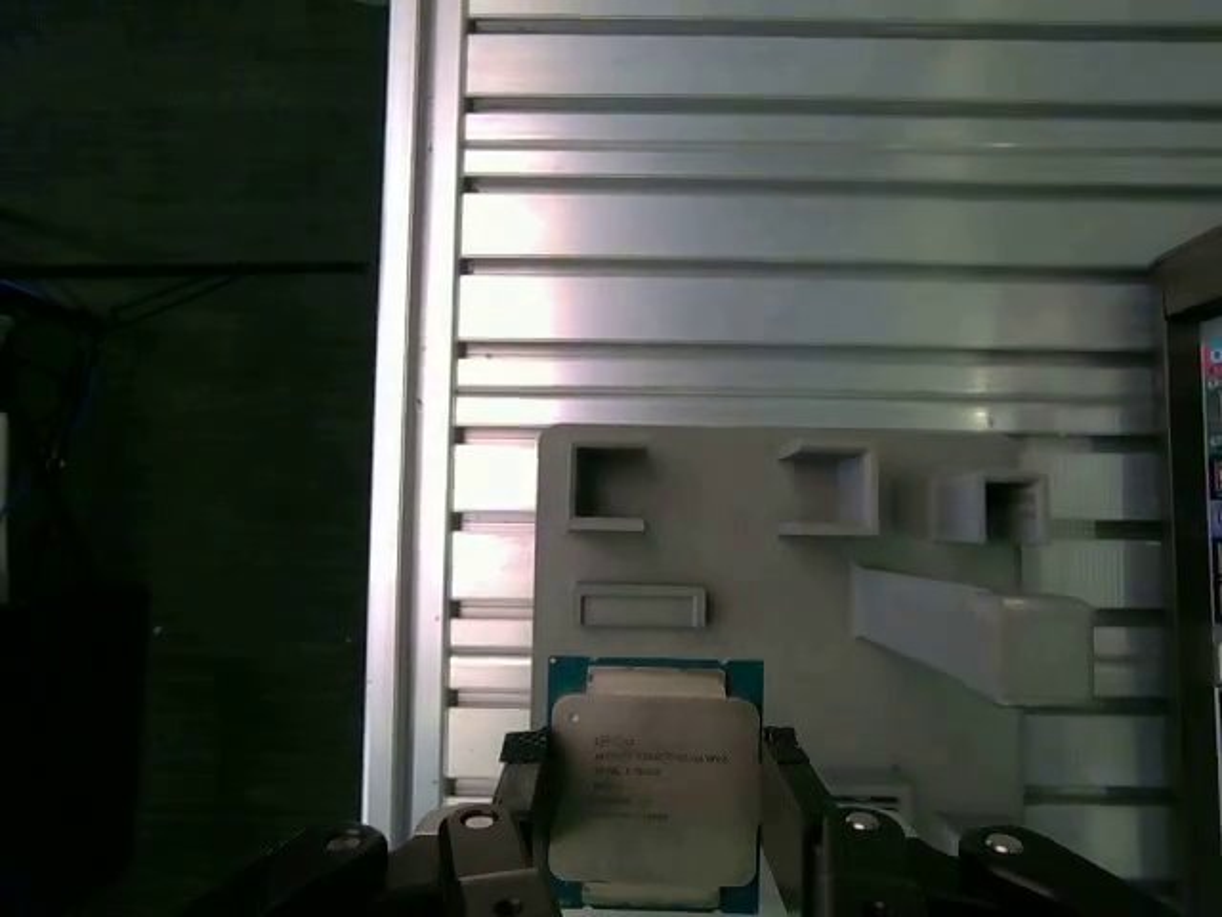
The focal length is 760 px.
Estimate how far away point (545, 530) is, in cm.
34.1
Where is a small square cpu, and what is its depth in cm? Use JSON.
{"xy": [655, 826], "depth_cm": 15.1}
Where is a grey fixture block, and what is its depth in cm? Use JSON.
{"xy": [1020, 650], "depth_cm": 19.8}
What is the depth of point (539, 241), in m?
0.36
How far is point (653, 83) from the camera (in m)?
0.36
